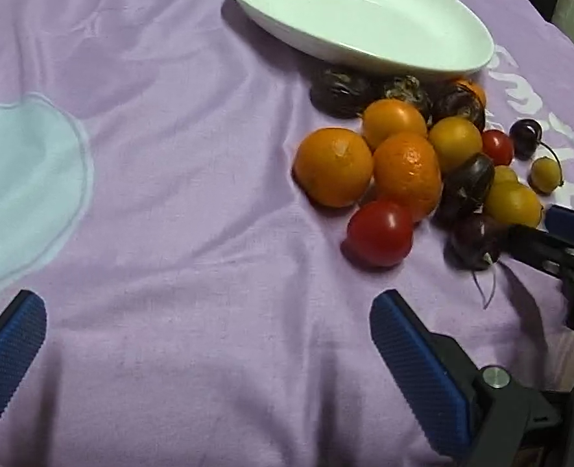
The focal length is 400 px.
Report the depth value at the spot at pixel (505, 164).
roughly 9.3 in
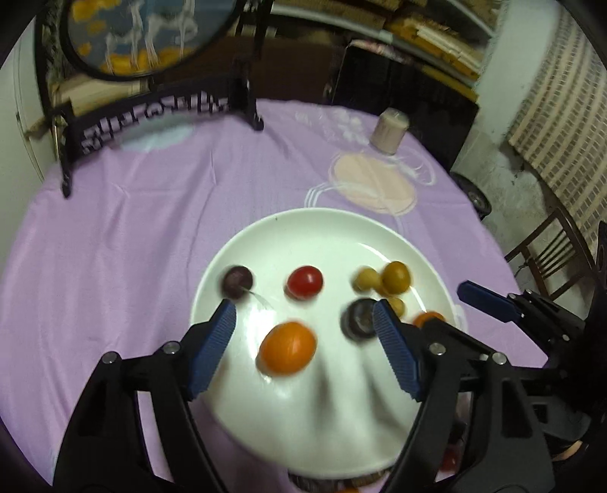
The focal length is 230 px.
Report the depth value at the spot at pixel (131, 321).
roughly 6.3 in
